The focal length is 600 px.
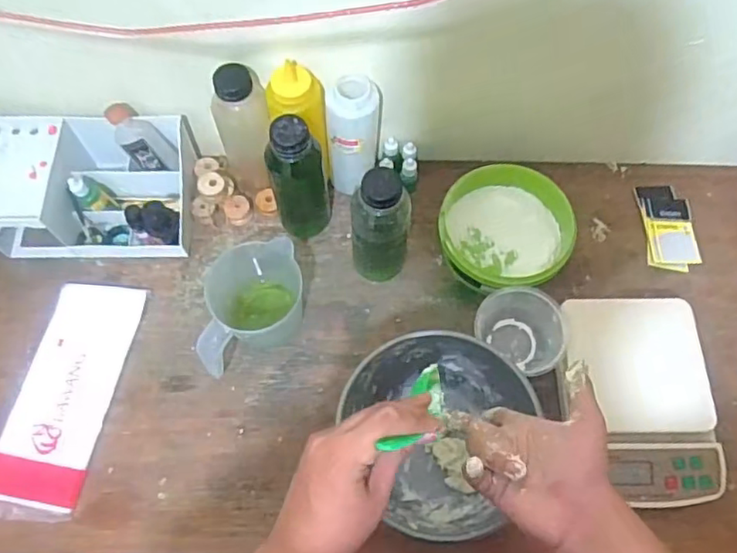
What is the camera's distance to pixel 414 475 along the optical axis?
65.7cm

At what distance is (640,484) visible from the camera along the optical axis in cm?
63.3

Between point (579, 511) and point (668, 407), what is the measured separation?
0.27m

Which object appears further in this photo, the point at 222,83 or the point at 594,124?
the point at 594,124

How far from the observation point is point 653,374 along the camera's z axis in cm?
65.9

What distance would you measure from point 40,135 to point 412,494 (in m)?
0.62

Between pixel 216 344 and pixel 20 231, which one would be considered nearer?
pixel 216 344

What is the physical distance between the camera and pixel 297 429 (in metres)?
0.69

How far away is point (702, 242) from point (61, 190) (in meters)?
0.79

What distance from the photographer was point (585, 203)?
31.36 inches

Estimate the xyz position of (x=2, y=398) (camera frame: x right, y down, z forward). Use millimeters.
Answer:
(-422, 141, 698)

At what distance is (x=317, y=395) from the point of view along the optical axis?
700mm

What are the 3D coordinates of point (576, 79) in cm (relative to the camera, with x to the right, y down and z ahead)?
(26.5, -25.1, 77.0)

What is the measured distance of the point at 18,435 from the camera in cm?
66.4

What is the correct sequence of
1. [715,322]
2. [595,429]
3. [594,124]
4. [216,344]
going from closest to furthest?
[595,429], [216,344], [715,322], [594,124]

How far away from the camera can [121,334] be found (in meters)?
0.72

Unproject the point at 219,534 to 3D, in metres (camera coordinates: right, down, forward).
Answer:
(-0.157, 0.271, 0.633)

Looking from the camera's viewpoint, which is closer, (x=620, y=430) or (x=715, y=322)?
(x=620, y=430)

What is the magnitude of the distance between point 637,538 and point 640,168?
0.55m

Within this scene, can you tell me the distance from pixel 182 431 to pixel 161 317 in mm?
142

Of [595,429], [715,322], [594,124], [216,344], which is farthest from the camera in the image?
[594,124]

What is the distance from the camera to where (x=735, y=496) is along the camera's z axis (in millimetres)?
634

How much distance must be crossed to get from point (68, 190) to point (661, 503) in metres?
0.75
